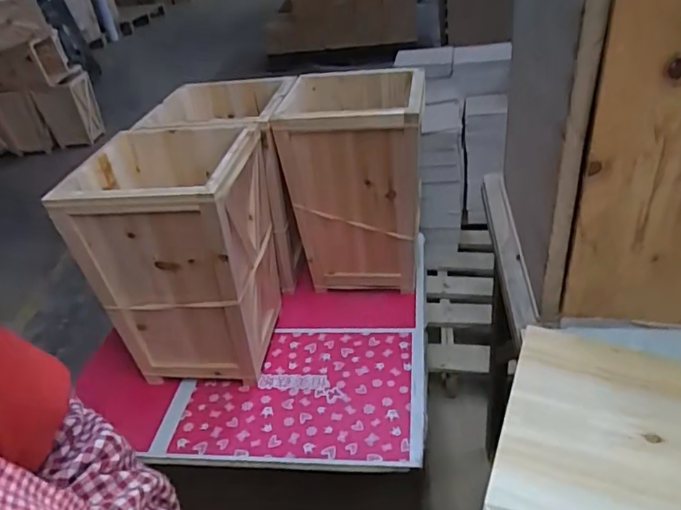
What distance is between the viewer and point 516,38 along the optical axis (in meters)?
0.726

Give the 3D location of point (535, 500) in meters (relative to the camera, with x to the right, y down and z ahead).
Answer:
(0.145, 0.183, 0.407)

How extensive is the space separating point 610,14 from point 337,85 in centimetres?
70.6

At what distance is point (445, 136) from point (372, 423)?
891mm

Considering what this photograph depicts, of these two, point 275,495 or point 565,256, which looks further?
point 275,495

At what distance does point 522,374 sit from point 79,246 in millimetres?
618

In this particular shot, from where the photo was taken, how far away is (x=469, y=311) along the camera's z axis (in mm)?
1501

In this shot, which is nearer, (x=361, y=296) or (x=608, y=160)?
(x=608, y=160)

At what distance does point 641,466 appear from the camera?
41.7 cm

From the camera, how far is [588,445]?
434 millimetres

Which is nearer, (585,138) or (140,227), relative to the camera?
(585,138)

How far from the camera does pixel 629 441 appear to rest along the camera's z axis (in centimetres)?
43.3

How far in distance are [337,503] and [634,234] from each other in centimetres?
79.9

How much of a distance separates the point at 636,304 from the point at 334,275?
623 millimetres

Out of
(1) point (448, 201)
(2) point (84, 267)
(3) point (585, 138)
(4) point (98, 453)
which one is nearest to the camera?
(4) point (98, 453)

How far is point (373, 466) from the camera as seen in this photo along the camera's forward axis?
2.569 ft

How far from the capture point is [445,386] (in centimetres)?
137.8

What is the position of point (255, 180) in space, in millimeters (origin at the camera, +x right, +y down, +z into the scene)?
(-137, -119, 874)

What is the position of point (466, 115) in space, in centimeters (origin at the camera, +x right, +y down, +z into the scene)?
(39.4, -43.7, 170.7)

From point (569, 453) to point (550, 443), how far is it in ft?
0.049

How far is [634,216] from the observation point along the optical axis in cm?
50.6

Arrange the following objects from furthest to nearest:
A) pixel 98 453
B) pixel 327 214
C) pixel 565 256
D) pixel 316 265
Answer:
pixel 316 265, pixel 327 214, pixel 565 256, pixel 98 453

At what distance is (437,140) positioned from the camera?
1475mm
